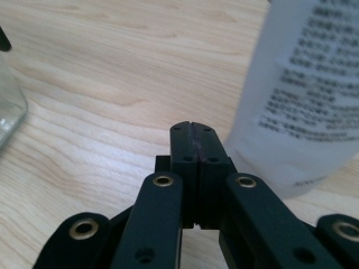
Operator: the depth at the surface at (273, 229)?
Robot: 0.055 metres
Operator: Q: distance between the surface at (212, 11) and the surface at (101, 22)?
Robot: 0.126 metres
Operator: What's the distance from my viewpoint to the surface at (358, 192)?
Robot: 0.148 metres
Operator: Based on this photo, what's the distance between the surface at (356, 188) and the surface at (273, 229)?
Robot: 0.128 metres
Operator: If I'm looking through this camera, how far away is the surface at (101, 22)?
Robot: 0.246 metres
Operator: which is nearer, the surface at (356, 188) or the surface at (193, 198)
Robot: the surface at (193, 198)
